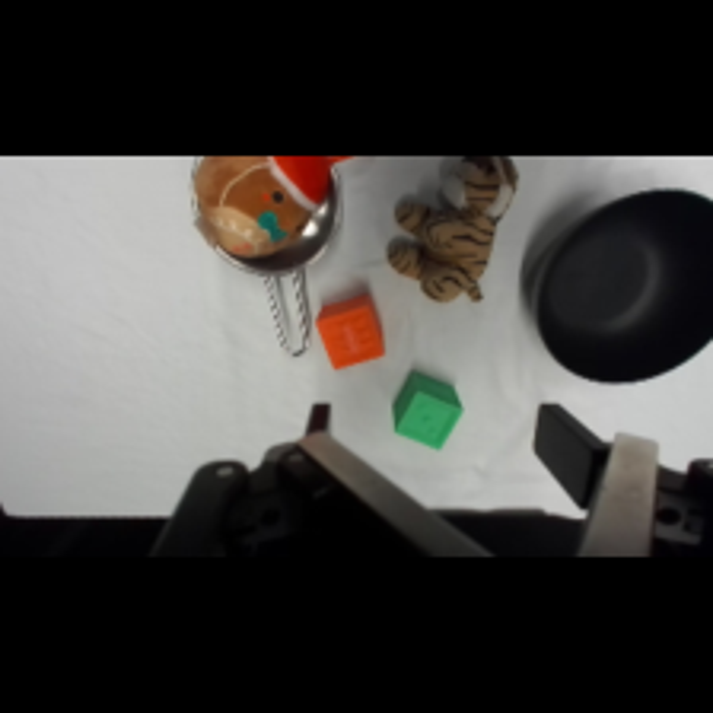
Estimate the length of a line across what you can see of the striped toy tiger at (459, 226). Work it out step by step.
Actual span ≈ 9.8 cm
Edges: (395, 207), (496, 238)
Span in the image = sqrt((496 - 395)^2 + (238 - 207)^2) = 106 px
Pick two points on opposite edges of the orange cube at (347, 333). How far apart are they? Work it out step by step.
Actual span ≈ 5.7 cm
Edges: (324, 339), (379, 325)
Span in the image = sqrt((379 - 324)^2 + (339 - 325)^2) = 57 px
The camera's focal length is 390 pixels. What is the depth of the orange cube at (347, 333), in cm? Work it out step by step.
Distance from the camera = focal length * actual span / span in the image = 390 * 5.7 / 57 = 39.0 cm
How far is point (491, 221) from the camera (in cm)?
34.4
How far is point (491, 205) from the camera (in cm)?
33.0
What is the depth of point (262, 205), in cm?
31.2
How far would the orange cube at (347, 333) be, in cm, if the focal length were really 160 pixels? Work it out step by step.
Distance from the camera = focal length * actual span / span in the image = 160 * 5.7 / 57 = 16.0 cm
